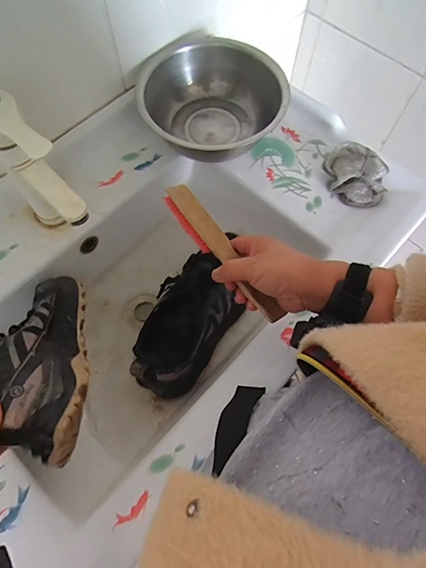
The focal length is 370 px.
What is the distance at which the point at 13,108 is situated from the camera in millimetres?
376

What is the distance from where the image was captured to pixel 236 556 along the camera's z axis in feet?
0.585

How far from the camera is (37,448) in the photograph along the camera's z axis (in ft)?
1.095

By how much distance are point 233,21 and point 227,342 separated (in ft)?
2.724

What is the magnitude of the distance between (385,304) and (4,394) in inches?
13.79

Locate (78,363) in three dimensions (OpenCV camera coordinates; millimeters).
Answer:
(-132, 78, 365)

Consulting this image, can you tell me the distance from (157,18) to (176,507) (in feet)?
2.283

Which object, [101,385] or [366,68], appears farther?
[366,68]

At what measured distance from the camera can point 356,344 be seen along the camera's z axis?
222mm

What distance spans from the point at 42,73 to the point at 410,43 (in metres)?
0.662

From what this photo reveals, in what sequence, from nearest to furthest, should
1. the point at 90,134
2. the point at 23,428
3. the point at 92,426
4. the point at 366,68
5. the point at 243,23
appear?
the point at 23,428 < the point at 92,426 < the point at 90,134 < the point at 366,68 < the point at 243,23

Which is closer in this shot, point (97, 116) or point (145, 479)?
point (145, 479)

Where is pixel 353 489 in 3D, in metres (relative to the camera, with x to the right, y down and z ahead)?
(0.074, 0.108, 0.195)

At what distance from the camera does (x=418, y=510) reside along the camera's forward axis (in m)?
0.166

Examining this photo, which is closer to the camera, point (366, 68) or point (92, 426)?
point (92, 426)

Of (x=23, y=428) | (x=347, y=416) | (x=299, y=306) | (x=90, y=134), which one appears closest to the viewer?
(x=347, y=416)

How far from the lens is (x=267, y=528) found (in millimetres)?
179

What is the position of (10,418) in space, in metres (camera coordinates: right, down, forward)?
(-0.177, 0.117, 0.325)

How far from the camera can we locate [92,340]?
58.0 cm

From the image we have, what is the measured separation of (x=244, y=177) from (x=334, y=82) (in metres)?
0.484

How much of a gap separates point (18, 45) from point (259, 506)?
539mm

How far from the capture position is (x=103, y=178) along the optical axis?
0.572m

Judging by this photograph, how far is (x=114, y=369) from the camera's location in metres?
0.573
